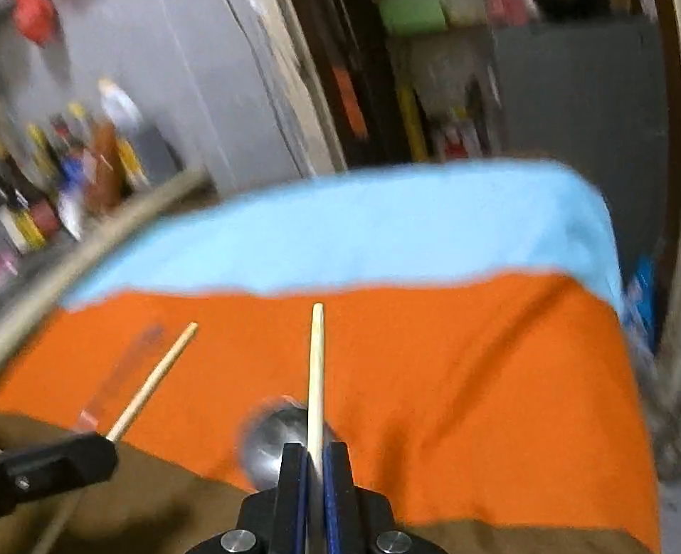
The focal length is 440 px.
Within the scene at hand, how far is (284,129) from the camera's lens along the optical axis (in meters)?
0.765

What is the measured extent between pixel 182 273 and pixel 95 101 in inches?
27.15

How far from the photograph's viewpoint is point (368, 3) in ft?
4.630

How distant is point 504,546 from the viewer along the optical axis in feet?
0.420

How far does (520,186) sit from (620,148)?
0.851 meters

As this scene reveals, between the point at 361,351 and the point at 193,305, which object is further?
the point at 193,305

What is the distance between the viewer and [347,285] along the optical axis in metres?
0.299

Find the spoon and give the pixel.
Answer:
(274, 437)

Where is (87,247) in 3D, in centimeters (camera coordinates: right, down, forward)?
(-41.2, -6.1, 63.4)

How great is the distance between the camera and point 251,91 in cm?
73.3

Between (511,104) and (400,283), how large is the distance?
870mm

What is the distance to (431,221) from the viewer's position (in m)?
0.324

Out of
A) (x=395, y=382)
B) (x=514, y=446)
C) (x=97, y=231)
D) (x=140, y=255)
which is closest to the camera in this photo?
(x=514, y=446)

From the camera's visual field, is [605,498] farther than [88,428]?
No

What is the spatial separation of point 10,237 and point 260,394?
90.6cm

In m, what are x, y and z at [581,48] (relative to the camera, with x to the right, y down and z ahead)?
(0.561, -0.553, 0.809)

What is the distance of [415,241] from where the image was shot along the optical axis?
31.2 cm

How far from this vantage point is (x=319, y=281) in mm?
313
